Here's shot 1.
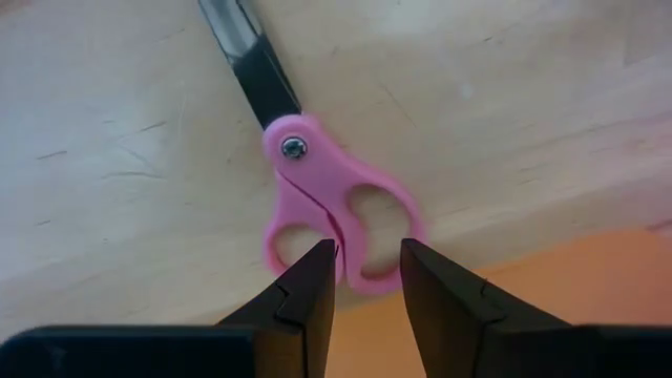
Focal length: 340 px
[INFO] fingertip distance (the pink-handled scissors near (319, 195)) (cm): 2.4
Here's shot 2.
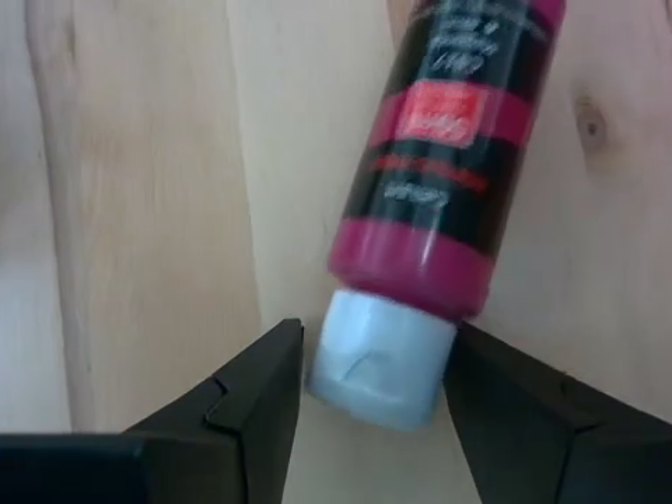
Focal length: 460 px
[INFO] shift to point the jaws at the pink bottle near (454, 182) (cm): 1.2 right / 4.0 up
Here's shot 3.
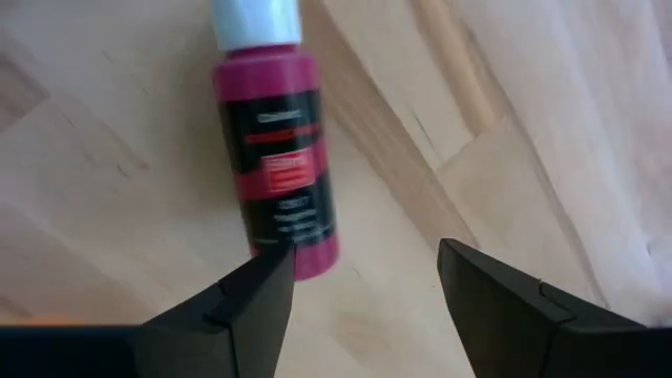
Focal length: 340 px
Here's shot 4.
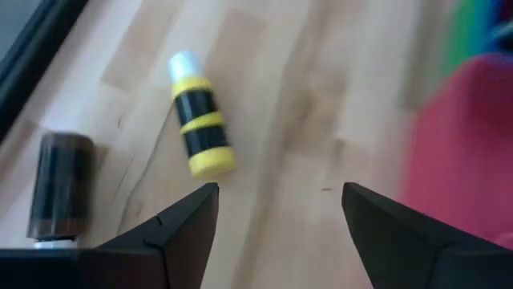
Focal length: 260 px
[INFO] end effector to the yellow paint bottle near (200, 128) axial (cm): 9.1
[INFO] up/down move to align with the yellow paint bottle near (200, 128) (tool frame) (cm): 0.2 up
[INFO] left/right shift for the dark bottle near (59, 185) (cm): 15.6 left
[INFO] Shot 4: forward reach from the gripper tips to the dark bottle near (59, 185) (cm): 7.0
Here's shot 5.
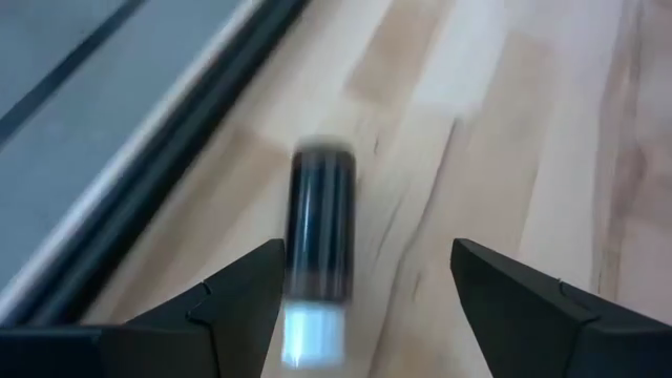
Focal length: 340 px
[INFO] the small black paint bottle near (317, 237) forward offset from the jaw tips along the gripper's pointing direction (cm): 3.5
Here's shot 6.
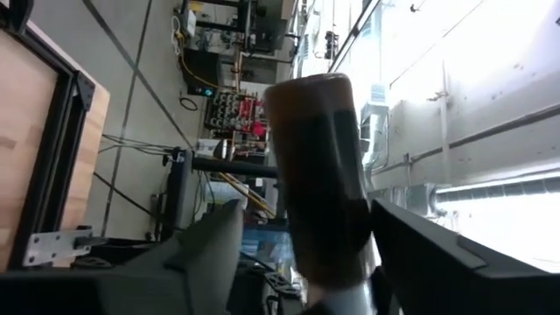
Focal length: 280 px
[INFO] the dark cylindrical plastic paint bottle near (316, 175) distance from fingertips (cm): 2.1
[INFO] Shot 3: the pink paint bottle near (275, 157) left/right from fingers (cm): 2.9 left
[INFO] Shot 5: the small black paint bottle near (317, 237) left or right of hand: left
